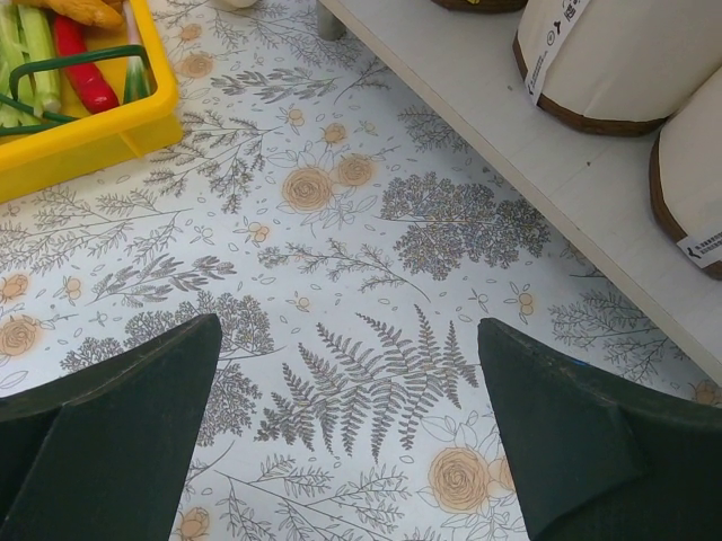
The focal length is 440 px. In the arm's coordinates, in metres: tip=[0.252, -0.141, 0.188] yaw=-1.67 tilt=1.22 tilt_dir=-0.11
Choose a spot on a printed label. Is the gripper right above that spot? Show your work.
Printed label: at (562, 21)
Going straight down, the gripper lands at: (341, 382)
Gap right in the image ≈ 0.118 m
Gap up in the image ≈ 0.182 m
Image right, in the arm's axes = (cos(yaw), sin(yaw)) = (cos(-1.67), sin(-1.67)) = (-0.099, -0.995)
Image up, in the arm's axes = (-sin(yaw), cos(yaw)) = (0.995, -0.099)
Move = gap right × image right + gap up × image up = 0.118 × (-0.099, -0.995) + 0.182 × (0.995, -0.099) = (0.169, -0.135) m
New position = tip + move = (0.252, -0.141) + (0.169, -0.135) = (0.421, -0.276) m
Length of the move = √(0.169² + (-0.135)²) = 0.216 m
Lined up (within 0.02 m)? 0.216 ≥ 0.02, so no
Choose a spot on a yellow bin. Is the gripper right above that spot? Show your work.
Yellow bin: at (41, 160)
Going straight down, the gripper lands at: (341, 382)
Gap right in the image ≈ -0.221 m
Gap up in the image ≈ 0.150 m
Image right, in the arm's axes = (cos(yaw), sin(yaw)) = (cos(-1.67), sin(-1.67)) = (-0.099, -0.995)
Image up, in the arm's axes = (-sin(yaw), cos(yaw)) = (0.995, -0.099)
Move = gap right × image right + gap up × image up = -0.221 × (-0.099, -0.995) + 0.150 × (0.995, -0.099) = (0.171, 0.205) m
New position = tip + move = (0.252, -0.141) + (0.171, 0.205) = (0.423, 0.064) m
Length of the move = √(0.171² + 0.205²) = 0.267 m
Lined up (within 0.02 m)? 0.267 ≥ 0.02, so no
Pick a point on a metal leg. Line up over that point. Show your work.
Metal leg: at (332, 28)
Going straight down, the gripper lands at: (341, 382)
Gap right in the image ≈ -0.014 m
Gap up in the image ≈ 0.301 m
Image right, in the arm's axes = (cos(yaw), sin(yaw)) = (cos(-1.67), sin(-1.67)) = (-0.099, -0.995)
Image up, in the arm's axes = (-sin(yaw), cos(yaw)) = (0.995, -0.099)
Move = gap right × image right + gap up × image up = -0.014 × (-0.099, -0.995) + 0.301 × (0.995, -0.099) = (0.301, -0.016) m
New position = tip + move = (0.252, -0.141) + (0.301, -0.016) = (0.553, -0.157) m
Length of the move = √(0.301² + (-0.016)²) = 0.301 m
Lined up before the move (within 0.02 m)? 0.301 ≥ 0.02, so no
